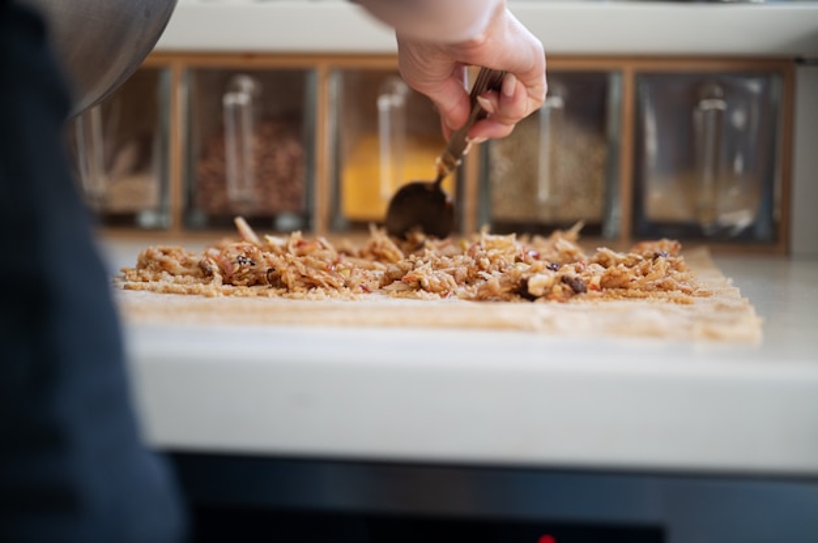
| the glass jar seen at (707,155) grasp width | 0.12 m |
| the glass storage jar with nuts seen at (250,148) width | 0.11 m |
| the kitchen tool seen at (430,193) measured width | 0.04 m |
